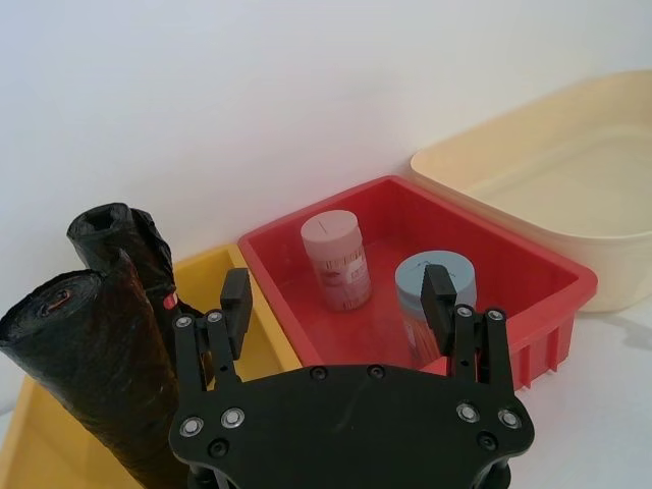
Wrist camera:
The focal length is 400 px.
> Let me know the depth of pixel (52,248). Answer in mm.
about 314mm
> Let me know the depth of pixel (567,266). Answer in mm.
about 260mm
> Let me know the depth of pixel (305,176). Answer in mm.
about 405mm
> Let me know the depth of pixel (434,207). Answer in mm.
about 378mm
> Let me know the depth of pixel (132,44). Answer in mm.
about 300mm
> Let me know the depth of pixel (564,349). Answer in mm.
about 278mm
